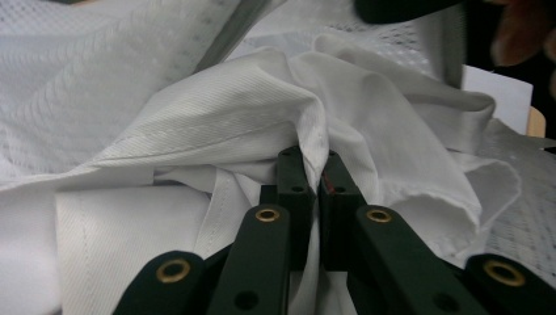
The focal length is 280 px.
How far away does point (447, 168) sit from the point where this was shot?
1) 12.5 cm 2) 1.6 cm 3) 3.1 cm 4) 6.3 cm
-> 1) 12.5 cm
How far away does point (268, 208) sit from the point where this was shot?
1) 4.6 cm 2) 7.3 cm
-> 2) 7.3 cm
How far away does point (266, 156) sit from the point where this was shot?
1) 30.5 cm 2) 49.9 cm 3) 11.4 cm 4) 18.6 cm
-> 3) 11.4 cm
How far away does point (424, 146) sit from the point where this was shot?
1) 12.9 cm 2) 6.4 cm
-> 1) 12.9 cm
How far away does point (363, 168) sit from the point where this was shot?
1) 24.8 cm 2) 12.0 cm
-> 2) 12.0 cm
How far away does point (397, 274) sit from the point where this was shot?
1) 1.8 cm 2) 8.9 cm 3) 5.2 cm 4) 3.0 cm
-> 3) 5.2 cm
